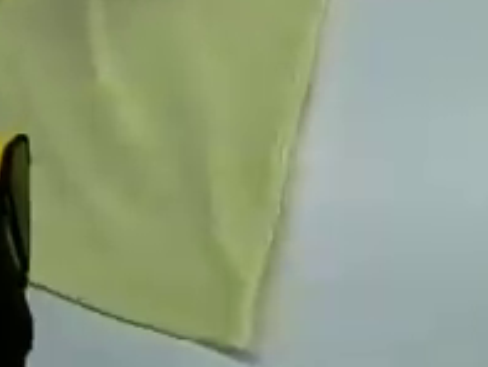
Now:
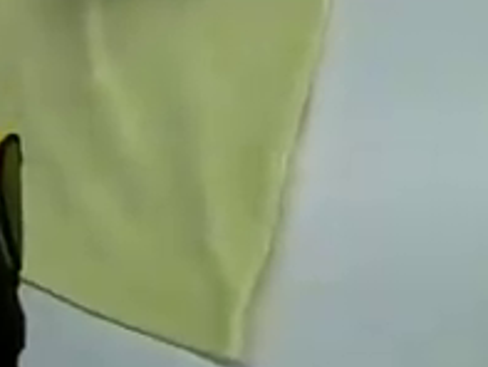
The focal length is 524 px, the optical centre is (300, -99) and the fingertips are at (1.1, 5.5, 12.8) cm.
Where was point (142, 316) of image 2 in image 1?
[149, 311]
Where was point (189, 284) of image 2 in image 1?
[197, 275]
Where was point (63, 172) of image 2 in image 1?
[71, 178]
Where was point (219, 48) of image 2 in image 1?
[220, 44]
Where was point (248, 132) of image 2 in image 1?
[251, 124]
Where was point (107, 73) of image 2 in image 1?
[111, 76]
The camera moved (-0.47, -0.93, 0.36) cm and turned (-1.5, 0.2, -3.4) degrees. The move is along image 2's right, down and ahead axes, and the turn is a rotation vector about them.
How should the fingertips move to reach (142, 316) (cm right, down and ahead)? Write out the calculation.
Same point in image 1: (149, 311)
Lens distortion: too large to triangulate
Depth ~ 13.4 cm
Right of the camera ~ -5.5 cm
Down from the camera ~ 14.4 cm
From the fingertips = (right, down, depth) - fingertips = (-5.5, 14.4, 13.4) - (1.1, 5.5, 12.8) = (-6.6, 8.9, 0.6) cm
Between the fingers? no
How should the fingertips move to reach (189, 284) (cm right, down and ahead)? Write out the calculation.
Same point in image 1: (197, 275)
Lens distortion: too large to triangulate
Depth ~ 14.1 cm
Right of the camera ~ -3.8 cm
Down from the camera ~ 13.1 cm
From the fingertips = (right, down, depth) - fingertips = (-3.8, 13.1, 14.1) - (1.1, 5.5, 12.8) = (-4.9, 7.6, 1.3) cm
Between the fingers? no
